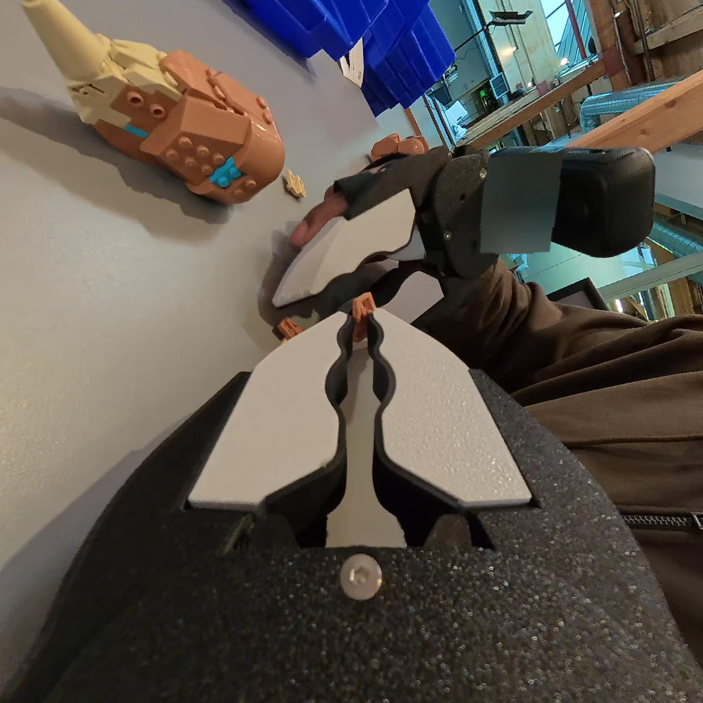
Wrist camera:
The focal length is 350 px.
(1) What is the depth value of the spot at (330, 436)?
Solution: 7.7 centimetres.
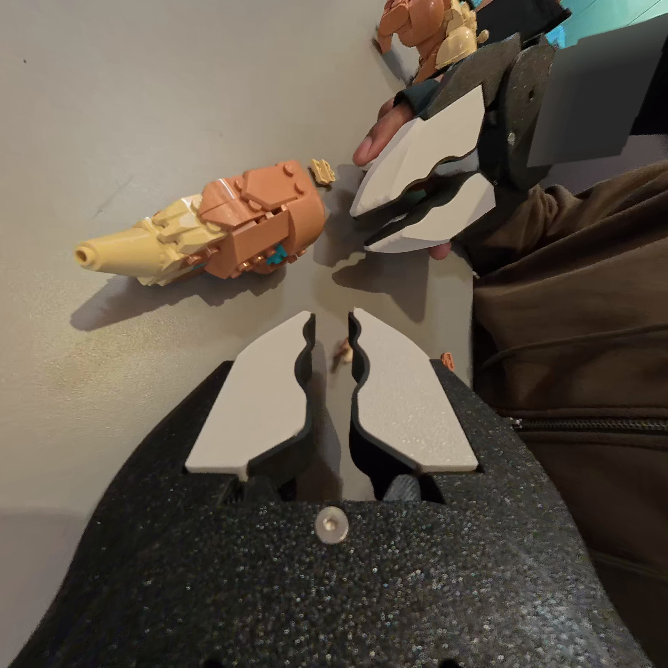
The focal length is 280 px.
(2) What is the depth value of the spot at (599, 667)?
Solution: 3.6 centimetres.
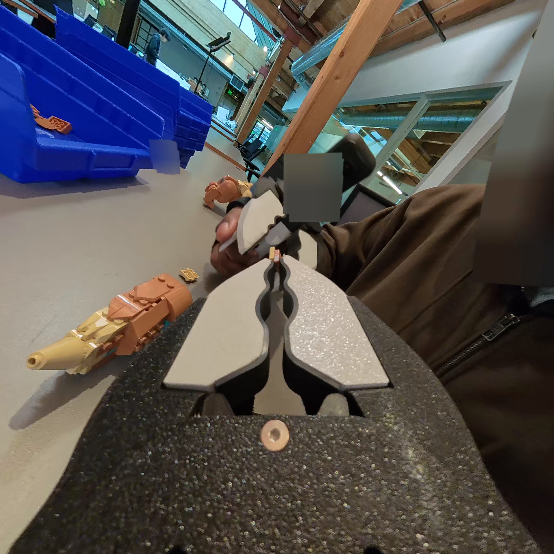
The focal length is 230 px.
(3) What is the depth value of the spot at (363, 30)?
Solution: 135.8 centimetres.
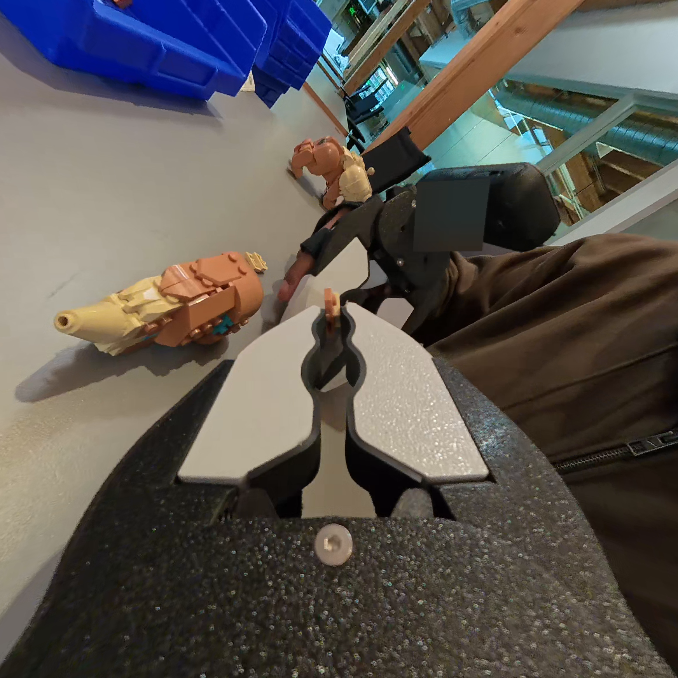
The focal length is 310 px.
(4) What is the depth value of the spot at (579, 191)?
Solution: 413.3 centimetres.
